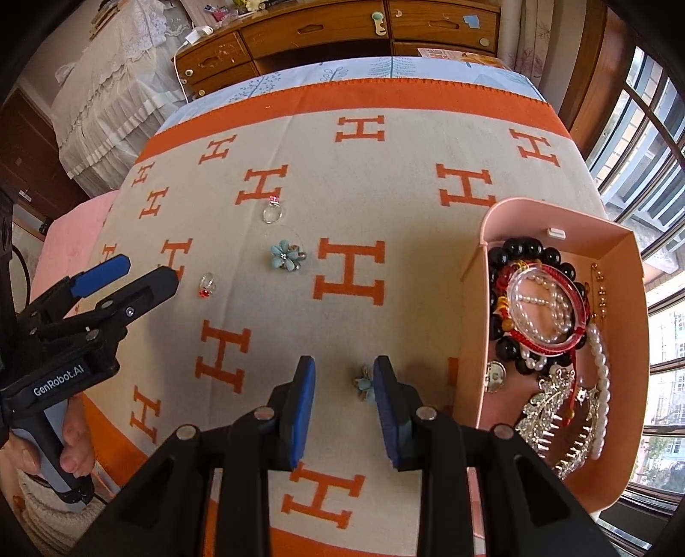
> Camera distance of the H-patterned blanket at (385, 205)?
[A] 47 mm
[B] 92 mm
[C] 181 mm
C
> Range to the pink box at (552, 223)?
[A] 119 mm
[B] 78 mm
A
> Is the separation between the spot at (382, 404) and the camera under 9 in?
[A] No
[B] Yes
B
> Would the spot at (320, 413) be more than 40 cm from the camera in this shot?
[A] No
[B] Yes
A
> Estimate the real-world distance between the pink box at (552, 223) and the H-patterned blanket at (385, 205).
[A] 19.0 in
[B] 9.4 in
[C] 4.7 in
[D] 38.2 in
C
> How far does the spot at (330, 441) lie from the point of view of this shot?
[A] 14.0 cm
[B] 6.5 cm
A
